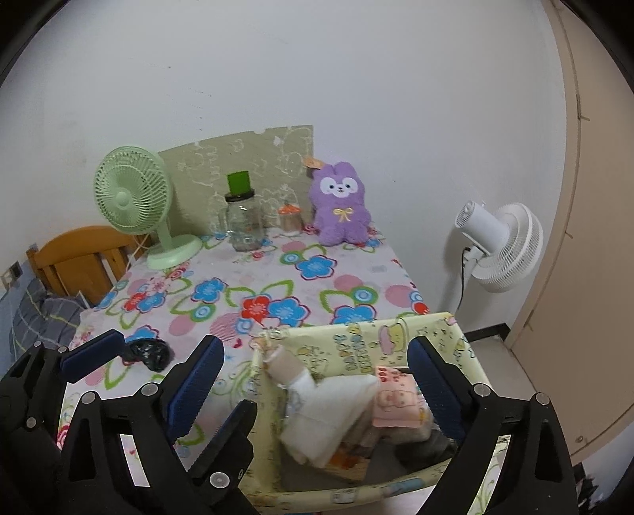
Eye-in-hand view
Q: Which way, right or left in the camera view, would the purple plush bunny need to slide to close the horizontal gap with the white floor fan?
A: Right
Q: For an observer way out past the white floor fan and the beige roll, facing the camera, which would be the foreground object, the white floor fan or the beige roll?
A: The white floor fan
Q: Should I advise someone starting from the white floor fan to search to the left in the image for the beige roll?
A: Yes
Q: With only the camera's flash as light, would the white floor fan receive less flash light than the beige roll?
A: Yes
